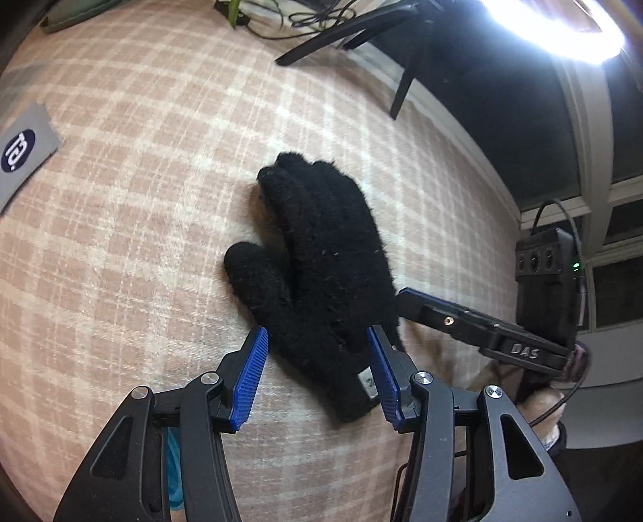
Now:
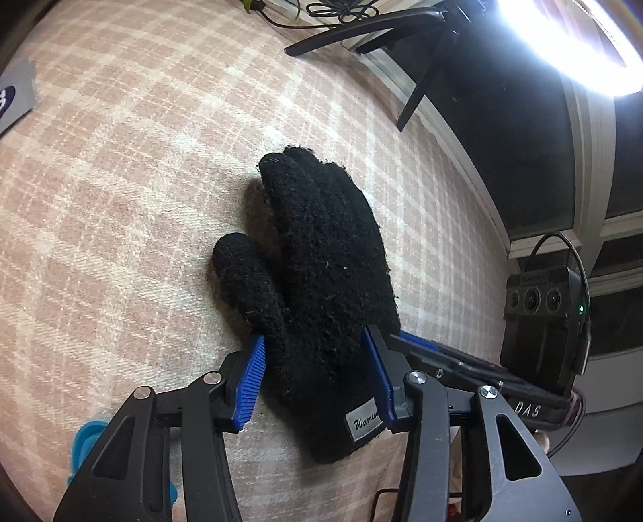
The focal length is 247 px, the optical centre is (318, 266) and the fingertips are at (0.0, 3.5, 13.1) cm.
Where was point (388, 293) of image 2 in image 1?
[379, 268]
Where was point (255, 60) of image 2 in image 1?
[250, 78]
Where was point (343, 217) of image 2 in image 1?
[331, 212]
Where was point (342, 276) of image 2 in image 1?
[334, 261]
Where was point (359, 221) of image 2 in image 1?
[347, 212]
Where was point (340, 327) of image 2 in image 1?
[340, 301]
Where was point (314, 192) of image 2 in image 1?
[305, 196]
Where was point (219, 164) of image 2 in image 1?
[233, 177]
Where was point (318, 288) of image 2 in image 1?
[318, 272]
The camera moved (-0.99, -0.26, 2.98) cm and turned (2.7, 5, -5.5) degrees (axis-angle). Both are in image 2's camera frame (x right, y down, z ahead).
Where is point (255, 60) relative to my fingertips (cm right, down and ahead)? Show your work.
Same point in image 1: (250, 78)
Lens distortion: too large to triangulate
Depth ≈ 14.3 cm
Right of the camera ≈ -5.1 cm
Down from the camera ≈ -16.7 cm
From the fingertips = (right, down, depth) − fingertips = (-5.1, -16.7, 14.3) − (0.0, 3.5, 13.1) = (-5.1, -20.2, 1.2) cm
Would the fingertips close on that exact spot? no
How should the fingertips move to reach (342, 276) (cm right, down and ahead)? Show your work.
Same point in image 1: (334, 261)
Lens distortion: too large to triangulate
Depth ≈ 13.5 cm
Right of the camera = (x − centre x) × depth ÷ focal length = (342 − 318) × 13.5 ÷ 247 = 1.3 cm
Down from the camera = (y − centre y) × depth ÷ focal length = (276 − 266) × 13.5 ÷ 247 = 0.5 cm
From the fingertips = (right, down, depth) − fingertips = (1.3, 0.5, 13.5) − (0.0, 3.5, 13.1) = (1.3, -3.0, 0.4) cm
Would the fingertips close on that exact spot? no
